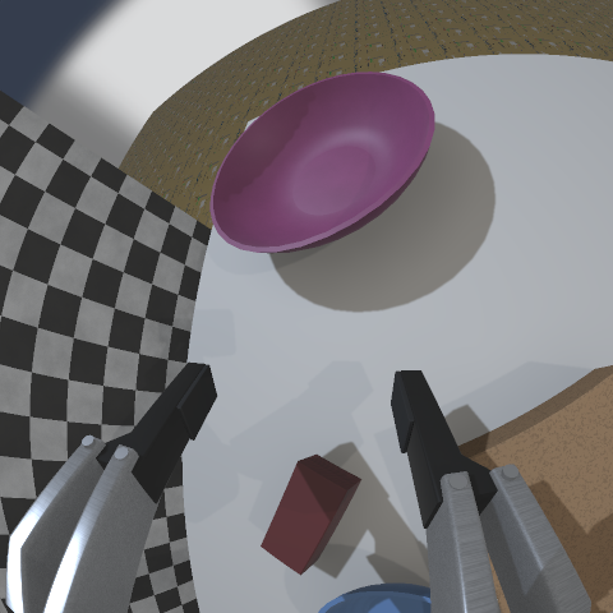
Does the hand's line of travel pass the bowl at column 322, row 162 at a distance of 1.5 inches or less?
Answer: No.
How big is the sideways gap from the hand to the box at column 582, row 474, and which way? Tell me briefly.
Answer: Roughly 4.1 inches to the right.
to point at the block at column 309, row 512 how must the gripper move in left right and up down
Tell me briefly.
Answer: Roughly 0.0 inches to the right and 2.6 inches down.
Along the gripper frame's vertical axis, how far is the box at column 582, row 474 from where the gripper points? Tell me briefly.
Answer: 0.4 inches down in the wrist view.
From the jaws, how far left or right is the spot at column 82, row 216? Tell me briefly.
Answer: 14.4 inches to the left to line up with the spot at column 82, row 216.
